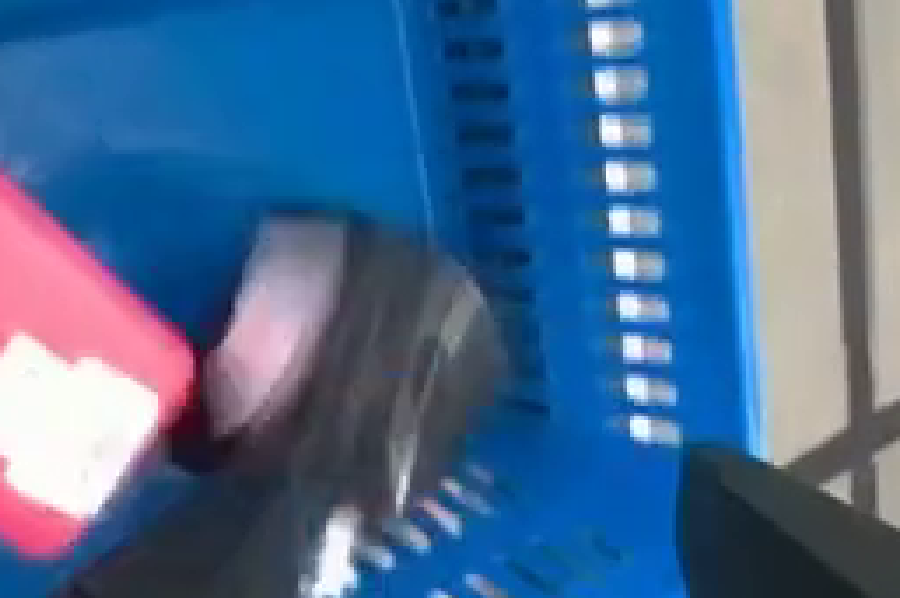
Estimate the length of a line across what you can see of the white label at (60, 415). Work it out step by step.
Real size ≈ 1.7 cm
Endpoints: (11, 483), (100, 362)
Apparent size = √((100 − 11)² + (483 − 362)²) = 150 px
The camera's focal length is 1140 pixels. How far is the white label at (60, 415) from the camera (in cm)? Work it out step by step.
Depth = focal length × real size / apparent size = 1140 × 1.7 / 150 = 12.9 cm
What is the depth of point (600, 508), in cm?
17.7
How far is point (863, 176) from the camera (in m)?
1.712
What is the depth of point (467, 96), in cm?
18.6
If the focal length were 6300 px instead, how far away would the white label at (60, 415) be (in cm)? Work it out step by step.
Depth = focal length × real size / apparent size = 6300 × 1.7 / 150 = 71.4 cm
